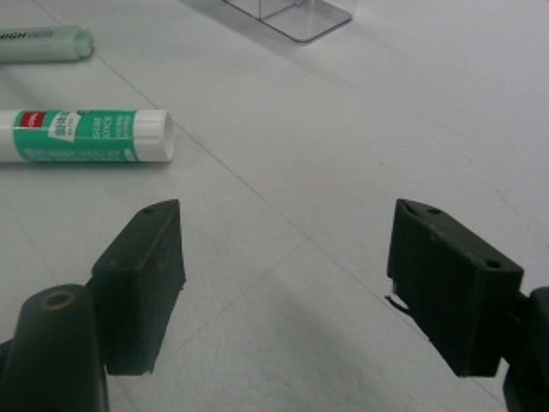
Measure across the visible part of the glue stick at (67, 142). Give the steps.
Actual size ≈ 2.2 cm
Edges: (67, 112), (67, 160)
Apparent size = 160 - 112 = 48 px
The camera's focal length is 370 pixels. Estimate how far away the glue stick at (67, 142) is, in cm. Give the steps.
Depth = focal length * actual size / apparent size = 370 * 2.2 / 48 = 17.0 cm
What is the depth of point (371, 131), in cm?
20.4
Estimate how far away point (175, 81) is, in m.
0.230
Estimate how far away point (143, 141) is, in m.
0.172
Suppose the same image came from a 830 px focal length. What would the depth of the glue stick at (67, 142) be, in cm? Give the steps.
Depth = focal length * actual size / apparent size = 830 * 2.2 / 48 = 38.0 cm
